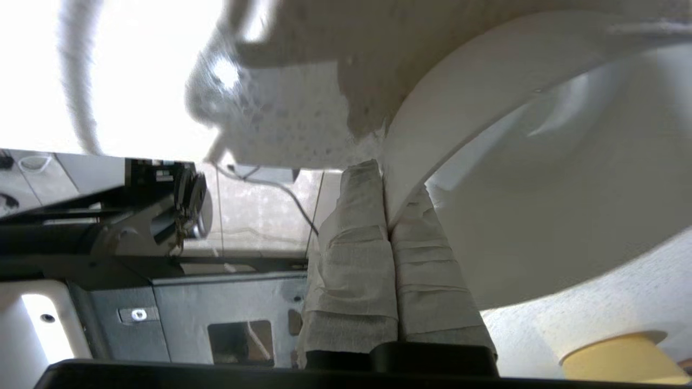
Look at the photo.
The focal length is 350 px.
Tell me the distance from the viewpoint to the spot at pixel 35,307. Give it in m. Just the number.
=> 0.251
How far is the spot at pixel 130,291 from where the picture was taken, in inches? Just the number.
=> 10.3
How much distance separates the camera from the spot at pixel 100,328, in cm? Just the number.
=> 26.9
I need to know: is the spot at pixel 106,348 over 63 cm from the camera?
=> Nope.
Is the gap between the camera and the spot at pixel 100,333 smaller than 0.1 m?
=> Nope.
